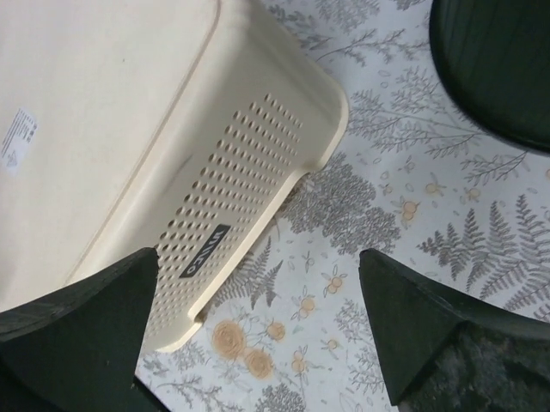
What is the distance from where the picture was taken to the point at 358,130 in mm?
361

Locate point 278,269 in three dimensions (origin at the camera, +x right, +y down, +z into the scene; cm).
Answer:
(0.4, 6.5, 37.9)

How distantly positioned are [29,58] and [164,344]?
0.293 metres

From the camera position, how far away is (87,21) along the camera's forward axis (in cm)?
24.4

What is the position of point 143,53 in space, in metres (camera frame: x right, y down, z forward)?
(-0.079, -0.092, 0.220)

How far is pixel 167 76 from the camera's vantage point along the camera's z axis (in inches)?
8.26

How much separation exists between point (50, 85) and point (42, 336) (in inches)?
9.58

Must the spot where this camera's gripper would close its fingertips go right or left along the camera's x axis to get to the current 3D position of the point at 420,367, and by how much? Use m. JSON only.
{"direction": "right", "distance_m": 0.043}

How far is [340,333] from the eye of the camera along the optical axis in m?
0.349

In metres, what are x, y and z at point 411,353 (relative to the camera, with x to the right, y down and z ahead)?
(0.036, 0.039, 0.099)

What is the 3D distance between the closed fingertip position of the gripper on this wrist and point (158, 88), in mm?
124

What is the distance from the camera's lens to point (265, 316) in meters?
0.380

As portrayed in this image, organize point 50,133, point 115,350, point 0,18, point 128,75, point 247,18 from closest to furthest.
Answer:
1. point 115,350
2. point 247,18
3. point 128,75
4. point 50,133
5. point 0,18

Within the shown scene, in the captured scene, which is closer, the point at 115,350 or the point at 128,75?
the point at 115,350

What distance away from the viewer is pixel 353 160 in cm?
36.0

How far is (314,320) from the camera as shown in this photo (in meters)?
0.360

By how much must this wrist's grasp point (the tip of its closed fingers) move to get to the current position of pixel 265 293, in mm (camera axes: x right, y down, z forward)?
(-3, 70, 233)

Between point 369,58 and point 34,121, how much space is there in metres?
0.295

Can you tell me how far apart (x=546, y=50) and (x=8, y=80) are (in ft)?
1.178

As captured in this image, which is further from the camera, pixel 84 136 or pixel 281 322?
pixel 281 322

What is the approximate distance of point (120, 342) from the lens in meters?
0.108

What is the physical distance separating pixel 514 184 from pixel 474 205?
3.3 cm

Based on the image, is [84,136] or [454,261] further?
[454,261]

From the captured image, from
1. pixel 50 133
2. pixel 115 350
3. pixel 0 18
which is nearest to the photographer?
pixel 115 350

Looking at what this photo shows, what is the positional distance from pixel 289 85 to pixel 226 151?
0.211ft

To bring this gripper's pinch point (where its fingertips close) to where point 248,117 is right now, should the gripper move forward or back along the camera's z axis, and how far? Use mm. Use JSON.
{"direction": "forward", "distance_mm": 93}

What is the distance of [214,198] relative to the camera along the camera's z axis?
0.267 m
